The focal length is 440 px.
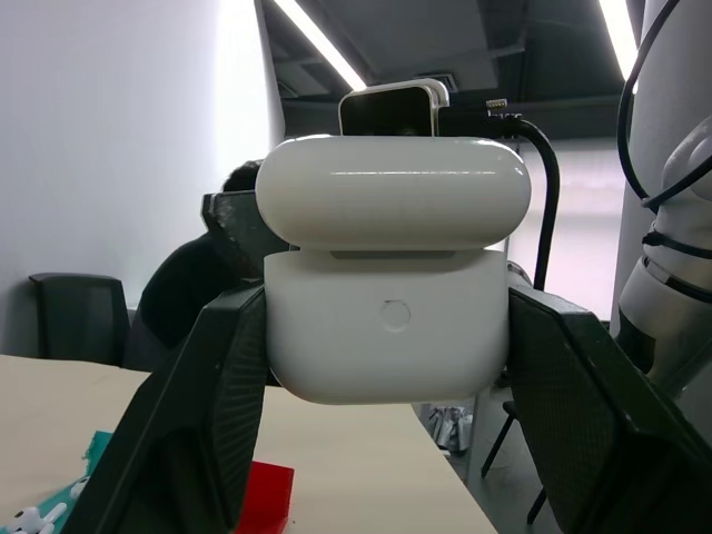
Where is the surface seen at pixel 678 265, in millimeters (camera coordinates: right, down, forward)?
(212, -2, 284)

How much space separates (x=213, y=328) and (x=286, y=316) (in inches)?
0.73

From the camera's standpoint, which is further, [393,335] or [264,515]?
[264,515]

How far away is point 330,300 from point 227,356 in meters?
0.026

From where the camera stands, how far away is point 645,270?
30.8cm

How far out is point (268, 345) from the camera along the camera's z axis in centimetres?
9.0

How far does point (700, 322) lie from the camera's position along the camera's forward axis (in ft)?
0.926

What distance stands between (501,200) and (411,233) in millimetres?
17

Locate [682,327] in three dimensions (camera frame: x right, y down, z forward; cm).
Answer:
(21.9, 3.9, 29.0)

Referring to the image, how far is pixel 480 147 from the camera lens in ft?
0.265

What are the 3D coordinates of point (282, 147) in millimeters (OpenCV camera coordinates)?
(-14, -23, 82)

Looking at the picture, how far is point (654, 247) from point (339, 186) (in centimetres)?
30.7

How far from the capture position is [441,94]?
184mm

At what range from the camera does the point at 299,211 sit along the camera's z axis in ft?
0.259

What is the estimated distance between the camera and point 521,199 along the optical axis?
0.081 metres

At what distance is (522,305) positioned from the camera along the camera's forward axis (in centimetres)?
8.5

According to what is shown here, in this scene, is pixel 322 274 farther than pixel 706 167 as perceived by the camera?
No

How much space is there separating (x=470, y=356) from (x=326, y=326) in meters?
0.028

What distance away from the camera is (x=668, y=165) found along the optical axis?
0.290m
